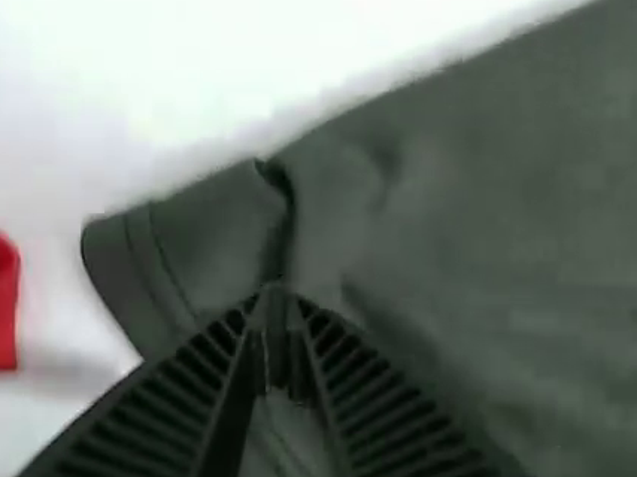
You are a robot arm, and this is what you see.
What distance is the dark shirt at 558,185 from the camera at (mm)? Digits only. 157
In this picture, how far from the camera is the spot at pixel 302,36 (mm)? Digits only. 144
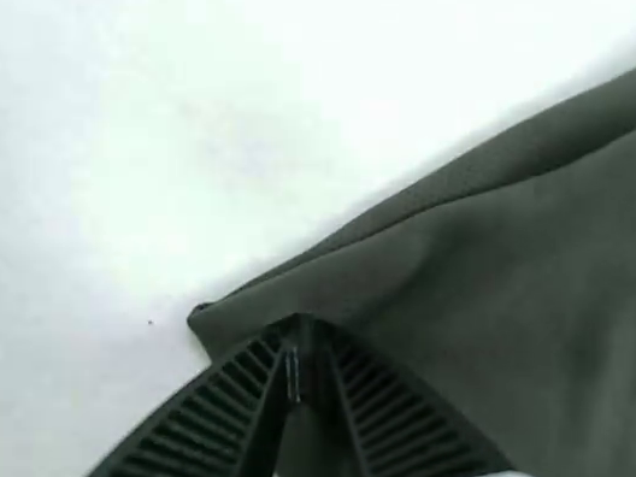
What distance is the spot at pixel 372,86 from the camera at (mm)? Digits only. 123
In this picture, how far from the camera is the spot at pixel 148,180 (mm)? Digits only. 128
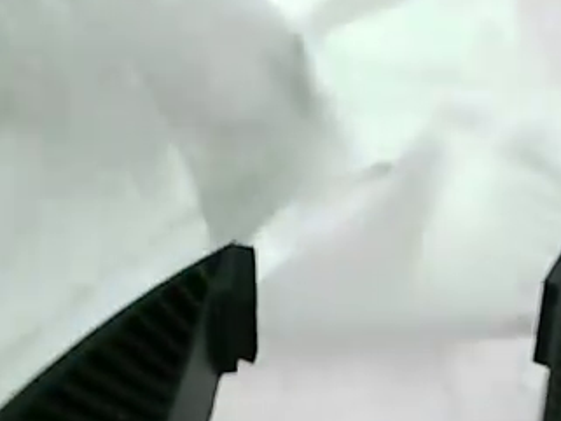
What distance is the white shirt at 331,21 from the camera at (mm)? Digits only. 239
In this picture, how far from the camera is the spot at pixel 46,220 (mm)? Digits only. 239
